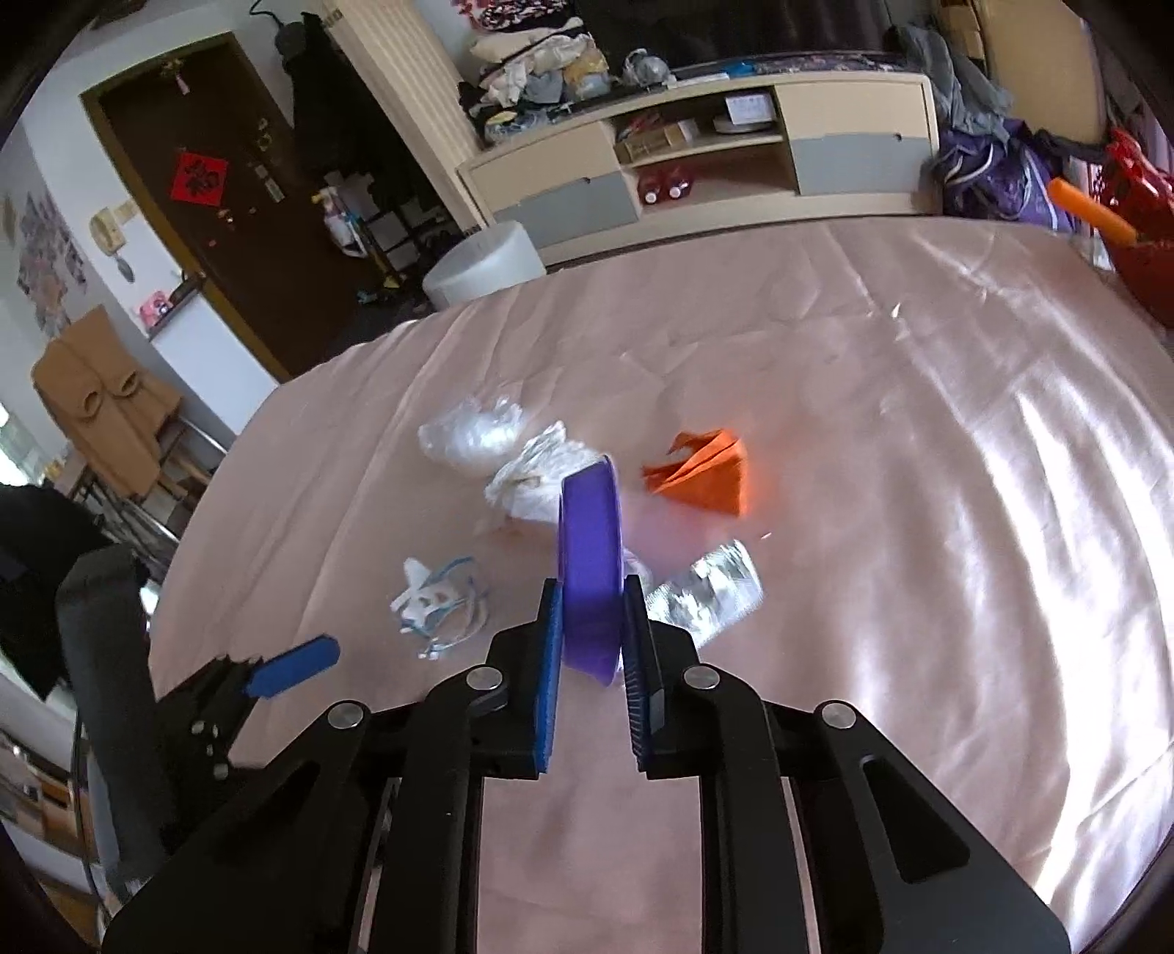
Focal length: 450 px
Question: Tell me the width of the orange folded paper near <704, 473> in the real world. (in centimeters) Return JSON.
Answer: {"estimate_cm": 4.1}

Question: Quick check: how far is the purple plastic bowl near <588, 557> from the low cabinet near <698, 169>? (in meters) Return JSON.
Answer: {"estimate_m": 1.574}

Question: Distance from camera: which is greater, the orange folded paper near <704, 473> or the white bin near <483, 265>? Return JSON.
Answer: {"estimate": "white bin"}

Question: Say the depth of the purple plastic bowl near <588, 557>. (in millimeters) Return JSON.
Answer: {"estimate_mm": 114}

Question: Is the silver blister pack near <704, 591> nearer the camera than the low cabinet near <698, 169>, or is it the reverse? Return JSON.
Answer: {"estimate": "silver blister pack"}

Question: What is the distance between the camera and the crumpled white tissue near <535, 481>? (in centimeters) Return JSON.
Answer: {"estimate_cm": 19.8}

